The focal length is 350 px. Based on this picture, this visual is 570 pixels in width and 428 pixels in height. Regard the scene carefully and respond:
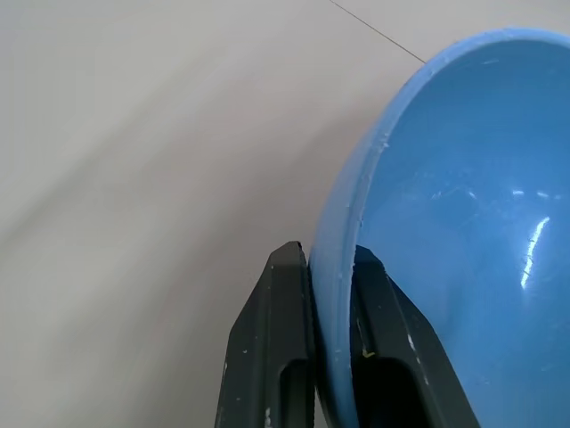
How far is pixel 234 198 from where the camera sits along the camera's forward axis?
5.46 inches

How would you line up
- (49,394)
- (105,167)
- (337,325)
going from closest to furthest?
1. (337,325)
2. (49,394)
3. (105,167)

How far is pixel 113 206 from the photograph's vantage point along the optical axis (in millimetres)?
129

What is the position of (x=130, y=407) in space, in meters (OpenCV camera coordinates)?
(-0.045, 0.058, 0.104)

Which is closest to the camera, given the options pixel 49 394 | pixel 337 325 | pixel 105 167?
pixel 337 325

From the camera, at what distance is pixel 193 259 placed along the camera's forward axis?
0.417 feet

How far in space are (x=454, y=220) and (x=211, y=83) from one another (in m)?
0.12

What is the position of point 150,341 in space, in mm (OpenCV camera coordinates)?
(-42, 41, 113)

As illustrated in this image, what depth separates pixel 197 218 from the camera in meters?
0.13

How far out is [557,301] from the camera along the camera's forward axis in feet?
0.45

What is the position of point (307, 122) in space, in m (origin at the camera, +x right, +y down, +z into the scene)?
(0.012, -0.041, 0.160)

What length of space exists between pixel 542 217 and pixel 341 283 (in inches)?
4.70

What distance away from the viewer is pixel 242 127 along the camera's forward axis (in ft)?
0.50

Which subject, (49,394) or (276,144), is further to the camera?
(276,144)

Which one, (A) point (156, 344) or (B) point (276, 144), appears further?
(B) point (276, 144)

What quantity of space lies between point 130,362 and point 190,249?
41 mm

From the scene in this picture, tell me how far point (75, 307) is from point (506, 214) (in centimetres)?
15.9

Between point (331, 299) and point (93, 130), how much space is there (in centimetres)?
12.1

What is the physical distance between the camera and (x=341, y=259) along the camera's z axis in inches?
2.43

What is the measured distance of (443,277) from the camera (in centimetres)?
12.9

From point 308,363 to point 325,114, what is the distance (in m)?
0.13

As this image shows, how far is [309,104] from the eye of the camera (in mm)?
164
